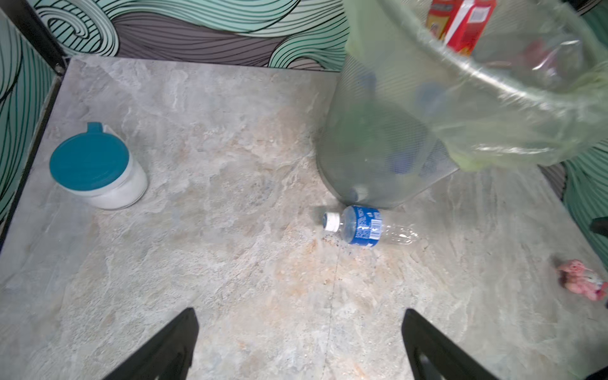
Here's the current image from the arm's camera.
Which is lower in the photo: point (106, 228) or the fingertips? the fingertips
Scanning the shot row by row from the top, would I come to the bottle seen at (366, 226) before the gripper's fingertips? yes
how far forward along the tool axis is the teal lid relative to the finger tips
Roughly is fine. ~21 cm
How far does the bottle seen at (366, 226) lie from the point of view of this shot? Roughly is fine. ~34 cm
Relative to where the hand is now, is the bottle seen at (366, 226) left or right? right
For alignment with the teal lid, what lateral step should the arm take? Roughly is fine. left 27 cm
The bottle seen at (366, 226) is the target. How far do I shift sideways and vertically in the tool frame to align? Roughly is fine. right 11 cm, then down 11 cm
